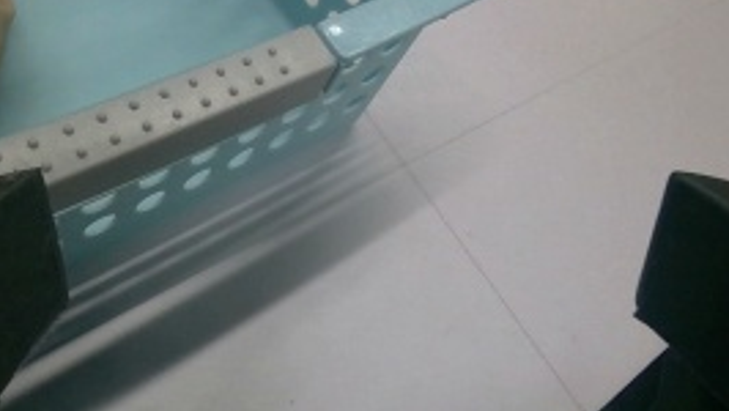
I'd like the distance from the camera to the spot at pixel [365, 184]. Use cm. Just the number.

21.3

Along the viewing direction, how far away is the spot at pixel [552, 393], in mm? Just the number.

200

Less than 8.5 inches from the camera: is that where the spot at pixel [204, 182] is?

Yes.

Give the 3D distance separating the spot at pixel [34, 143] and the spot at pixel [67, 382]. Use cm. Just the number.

8.6

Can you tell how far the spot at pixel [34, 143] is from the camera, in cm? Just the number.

9.2

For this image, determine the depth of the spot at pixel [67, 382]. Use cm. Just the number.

15.1

